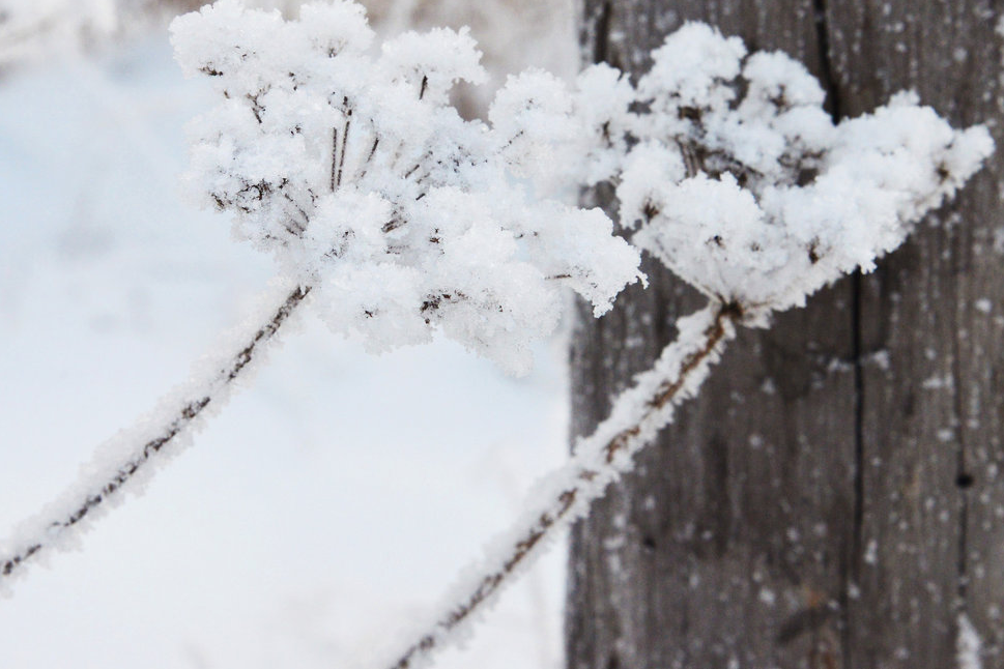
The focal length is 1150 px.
Operator: What's the distance from my viewpoint to the dried flower head near (383, 181)?
Robot: 0.186 metres
Operator: How do the surface at (697, 122) and the surface at (344, 145) compare, which is closer to the camera?
Robot: The surface at (344, 145)
Operator: Compute the depth of the surface at (325, 76) in camera coordinates.
Robot: 0.187 metres
Operator: depth from camera for the surface at (486, 300)
Robot: 0.167 metres
Operator: In three-dimensional space, how far apart are the surface at (697, 122) and the dried flower head near (383, 181)?
Robot: 0.079 metres
